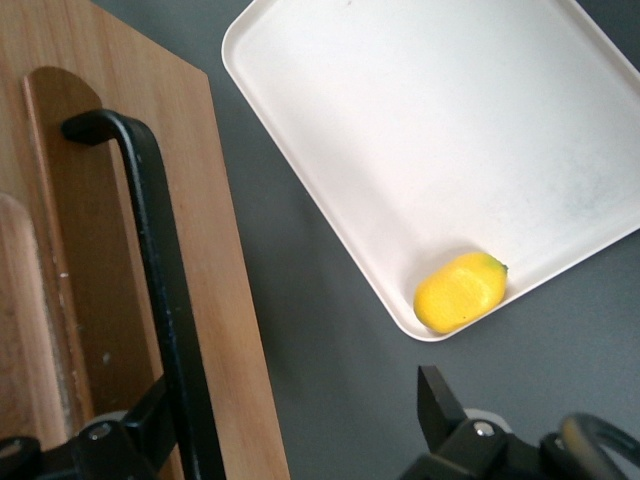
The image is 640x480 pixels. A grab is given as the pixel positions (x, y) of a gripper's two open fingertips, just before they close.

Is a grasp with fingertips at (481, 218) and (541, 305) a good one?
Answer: No

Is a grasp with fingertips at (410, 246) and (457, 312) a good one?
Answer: No

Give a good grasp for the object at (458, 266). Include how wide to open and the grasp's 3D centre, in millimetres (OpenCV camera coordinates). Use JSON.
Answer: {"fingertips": [[435, 255], [483, 322]], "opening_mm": 71, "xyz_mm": [118, 42, 336]}

